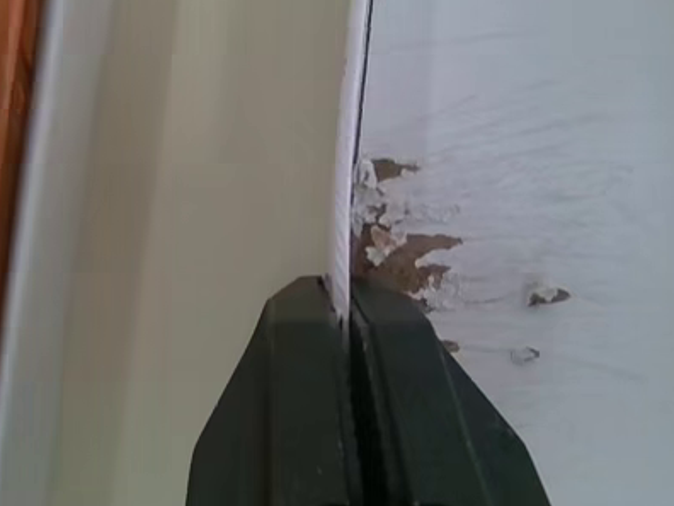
true distance point (x=154, y=324) to point (x=598, y=12):
3 inches
depth at point (x=130, y=408):
4 inches
point (x=502, y=271) z distance from camera:
4 inches
point (x=307, y=264) distance from point (x=131, y=326):
1 inch
camera-to-point (x=591, y=154) distance:
4 inches
estimated depth of point (x=131, y=326):
4 inches
